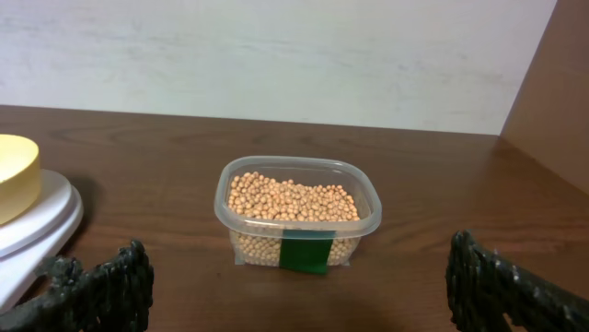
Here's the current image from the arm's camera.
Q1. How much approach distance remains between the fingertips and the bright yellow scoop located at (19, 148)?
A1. 20.0 cm.

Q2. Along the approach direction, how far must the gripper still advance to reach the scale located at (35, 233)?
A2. 14.3 cm.

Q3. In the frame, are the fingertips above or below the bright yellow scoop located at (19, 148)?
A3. Below.

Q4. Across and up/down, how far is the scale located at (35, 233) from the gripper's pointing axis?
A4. Left 23.2 cm / down 9.6 cm.

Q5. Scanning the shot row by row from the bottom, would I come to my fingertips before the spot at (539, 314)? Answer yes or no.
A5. No.

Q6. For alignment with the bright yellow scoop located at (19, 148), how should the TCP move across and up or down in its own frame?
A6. Left 27.2 cm / down 3.7 cm.

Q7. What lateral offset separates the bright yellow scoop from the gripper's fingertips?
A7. Left 27.2 cm.

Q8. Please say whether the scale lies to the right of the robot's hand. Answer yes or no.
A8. No.

